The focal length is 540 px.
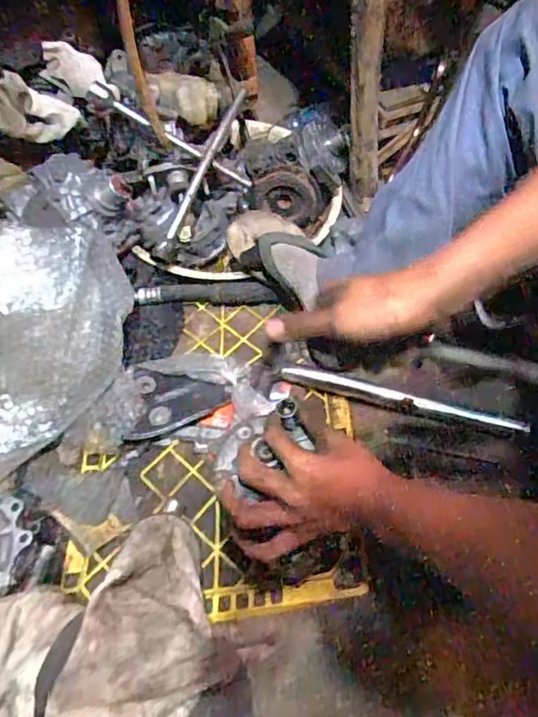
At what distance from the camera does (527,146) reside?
0.532 m

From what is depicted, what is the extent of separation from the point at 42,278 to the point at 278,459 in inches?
14.00

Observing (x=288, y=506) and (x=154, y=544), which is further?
(x=154, y=544)

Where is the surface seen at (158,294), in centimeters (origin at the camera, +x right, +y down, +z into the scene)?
(-15.3, -10.1, 80.3)

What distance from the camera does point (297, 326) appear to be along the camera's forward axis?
0.399 m

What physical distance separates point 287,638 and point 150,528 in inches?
7.16

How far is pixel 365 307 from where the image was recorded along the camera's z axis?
37.3 cm

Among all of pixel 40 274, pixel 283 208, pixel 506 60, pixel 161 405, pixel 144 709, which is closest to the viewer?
pixel 144 709

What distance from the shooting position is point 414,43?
0.704m

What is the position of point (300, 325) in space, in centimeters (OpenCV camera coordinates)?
(2.5, -2.8, 39.8)

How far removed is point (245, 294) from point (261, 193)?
0.167 meters

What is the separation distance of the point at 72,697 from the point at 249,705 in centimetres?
21.0

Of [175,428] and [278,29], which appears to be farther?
[278,29]

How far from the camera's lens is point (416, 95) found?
0.800m

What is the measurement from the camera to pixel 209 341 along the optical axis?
2.587 feet

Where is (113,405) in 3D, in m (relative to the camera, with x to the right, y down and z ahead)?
(-0.186, 0.048, 0.723)

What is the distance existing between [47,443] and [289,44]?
2.542 feet

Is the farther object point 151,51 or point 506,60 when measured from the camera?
point 151,51

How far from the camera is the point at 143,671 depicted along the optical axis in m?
0.463

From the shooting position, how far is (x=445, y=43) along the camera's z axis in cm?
71.5

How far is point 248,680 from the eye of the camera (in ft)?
1.948

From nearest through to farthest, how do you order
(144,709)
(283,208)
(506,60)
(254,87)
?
(144,709) < (506,60) < (283,208) < (254,87)

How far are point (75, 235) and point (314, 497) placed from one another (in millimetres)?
406
